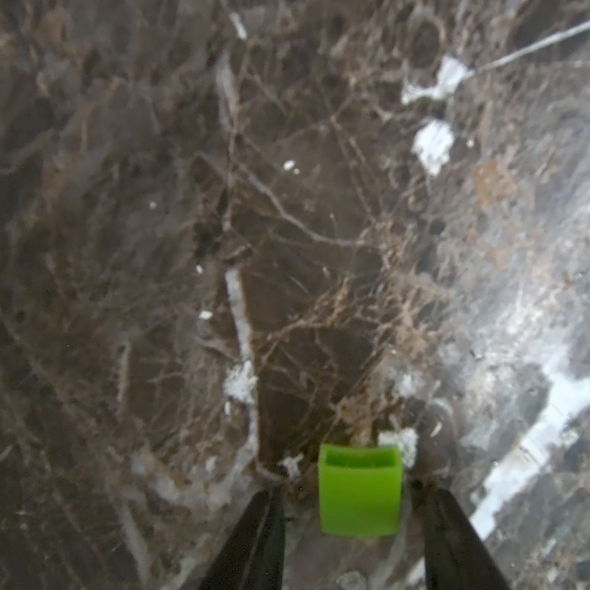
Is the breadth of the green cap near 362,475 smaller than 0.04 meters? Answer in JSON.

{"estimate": true}

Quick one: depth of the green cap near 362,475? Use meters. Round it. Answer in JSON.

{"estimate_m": 0.09}

